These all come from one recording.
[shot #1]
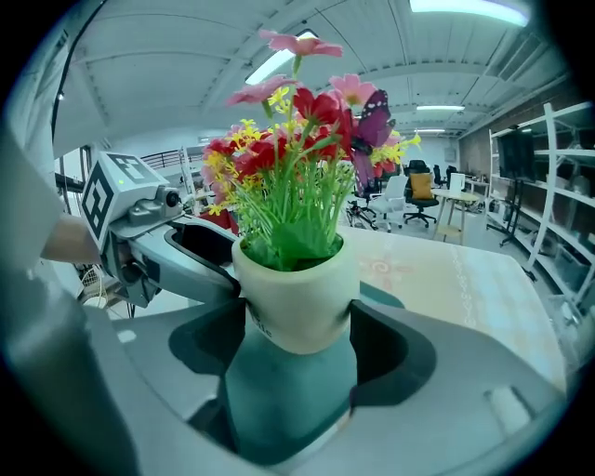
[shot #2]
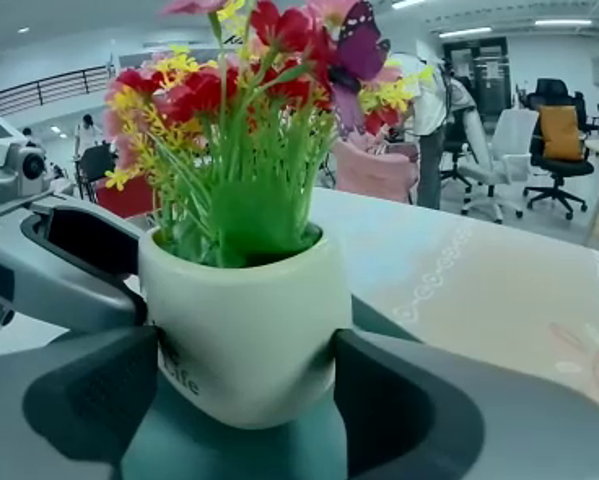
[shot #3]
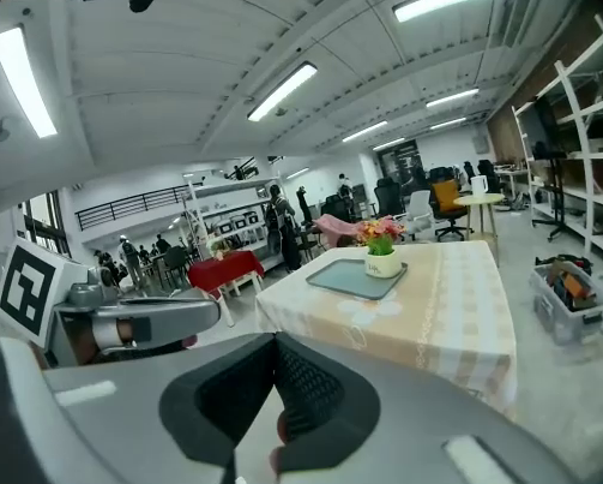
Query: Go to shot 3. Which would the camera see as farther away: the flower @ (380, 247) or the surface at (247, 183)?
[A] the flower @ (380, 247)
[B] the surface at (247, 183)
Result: [B]
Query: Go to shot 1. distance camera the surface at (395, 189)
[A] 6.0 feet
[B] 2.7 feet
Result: [A]
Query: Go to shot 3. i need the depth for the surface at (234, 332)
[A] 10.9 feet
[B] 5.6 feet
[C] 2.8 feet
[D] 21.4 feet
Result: [B]
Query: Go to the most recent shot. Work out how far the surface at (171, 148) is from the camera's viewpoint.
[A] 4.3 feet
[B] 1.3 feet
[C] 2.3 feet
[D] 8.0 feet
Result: [D]
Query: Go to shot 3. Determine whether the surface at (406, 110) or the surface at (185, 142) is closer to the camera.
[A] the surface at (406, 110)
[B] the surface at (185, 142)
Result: [B]
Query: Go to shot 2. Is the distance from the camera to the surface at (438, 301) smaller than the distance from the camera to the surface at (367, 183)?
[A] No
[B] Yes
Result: [B]
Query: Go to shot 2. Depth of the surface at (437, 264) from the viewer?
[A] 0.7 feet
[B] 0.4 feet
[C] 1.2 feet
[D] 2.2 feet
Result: [A]
